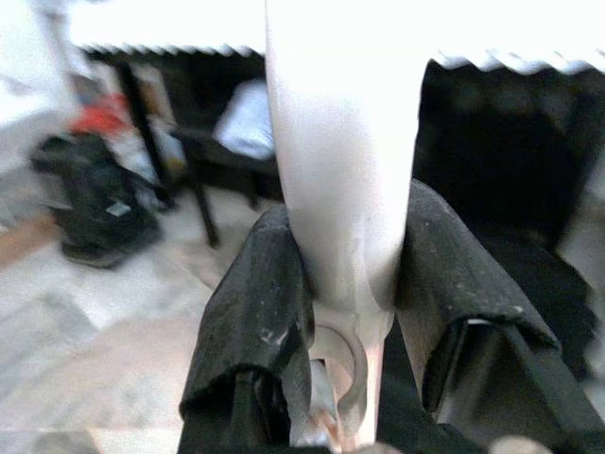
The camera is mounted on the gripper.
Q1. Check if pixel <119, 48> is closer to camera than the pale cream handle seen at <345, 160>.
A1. no

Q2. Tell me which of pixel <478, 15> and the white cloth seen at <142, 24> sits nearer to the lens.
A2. pixel <478, 15>

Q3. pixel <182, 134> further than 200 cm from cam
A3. no

